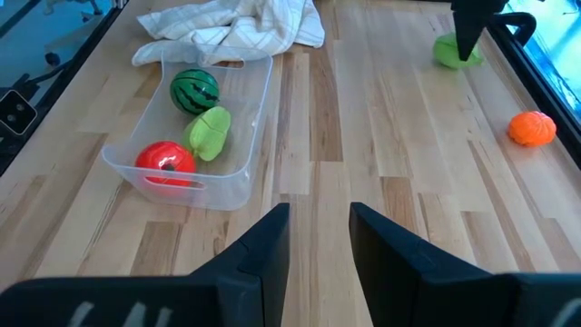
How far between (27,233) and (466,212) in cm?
47.8

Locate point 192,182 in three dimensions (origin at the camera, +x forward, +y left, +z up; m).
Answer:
(0.300, 0.105, -0.017)

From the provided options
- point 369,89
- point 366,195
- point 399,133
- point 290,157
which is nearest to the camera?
point 366,195

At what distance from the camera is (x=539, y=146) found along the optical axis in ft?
1.345

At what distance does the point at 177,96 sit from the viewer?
14.32 inches

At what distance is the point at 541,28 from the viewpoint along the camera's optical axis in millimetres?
575

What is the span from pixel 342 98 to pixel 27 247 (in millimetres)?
414

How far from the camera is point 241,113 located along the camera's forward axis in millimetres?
415

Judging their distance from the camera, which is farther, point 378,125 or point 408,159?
point 378,125

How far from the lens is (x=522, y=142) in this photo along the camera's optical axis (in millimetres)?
402

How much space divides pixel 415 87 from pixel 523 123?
0.506 ft

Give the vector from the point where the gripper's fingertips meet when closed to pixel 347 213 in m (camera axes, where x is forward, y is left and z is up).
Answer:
(0.225, -0.048, -0.036)

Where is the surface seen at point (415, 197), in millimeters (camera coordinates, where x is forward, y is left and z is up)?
(352, -143, -38)

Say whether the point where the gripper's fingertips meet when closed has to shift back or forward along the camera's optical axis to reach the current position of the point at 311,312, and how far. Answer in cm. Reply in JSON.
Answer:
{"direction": "forward", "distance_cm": 16.5}

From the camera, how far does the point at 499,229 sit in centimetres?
33.4

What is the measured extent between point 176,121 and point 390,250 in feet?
1.267

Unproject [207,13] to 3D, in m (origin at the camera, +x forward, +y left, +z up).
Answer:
(0.486, 0.146, 0.253)

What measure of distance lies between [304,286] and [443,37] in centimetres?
45.5

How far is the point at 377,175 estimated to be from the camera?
36.7 cm

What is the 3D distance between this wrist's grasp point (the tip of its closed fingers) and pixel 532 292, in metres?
0.076

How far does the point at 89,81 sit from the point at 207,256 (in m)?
0.339

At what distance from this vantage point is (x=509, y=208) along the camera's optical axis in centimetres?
35.0

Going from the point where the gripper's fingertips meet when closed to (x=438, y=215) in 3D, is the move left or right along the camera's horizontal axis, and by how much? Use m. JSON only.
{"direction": "right", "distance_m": 0.154}

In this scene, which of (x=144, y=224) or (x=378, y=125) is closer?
(x=144, y=224)

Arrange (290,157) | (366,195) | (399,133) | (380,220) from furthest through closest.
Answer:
1. (399,133)
2. (290,157)
3. (366,195)
4. (380,220)

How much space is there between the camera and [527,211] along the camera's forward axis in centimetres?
35.0

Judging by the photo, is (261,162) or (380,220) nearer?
(380,220)
